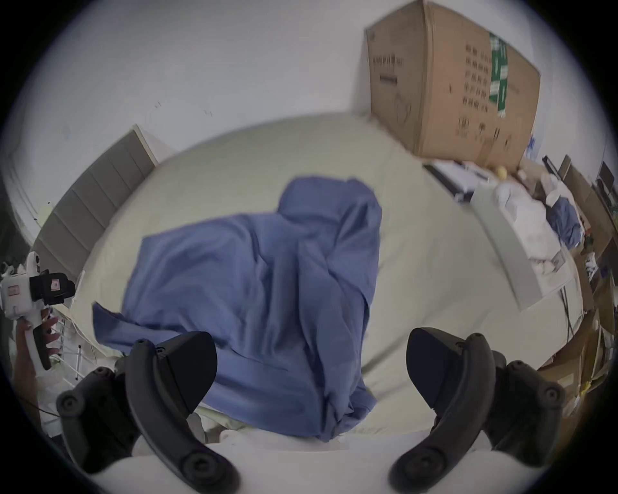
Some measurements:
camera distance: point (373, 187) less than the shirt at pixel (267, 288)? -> No
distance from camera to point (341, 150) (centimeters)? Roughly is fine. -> 49 centimeters
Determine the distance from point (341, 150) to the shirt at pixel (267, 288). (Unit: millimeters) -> 448 millimeters
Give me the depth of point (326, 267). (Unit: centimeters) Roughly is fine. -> 25 centimeters
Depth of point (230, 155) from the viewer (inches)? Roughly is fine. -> 24 inches
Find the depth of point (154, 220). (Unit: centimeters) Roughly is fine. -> 45 centimeters
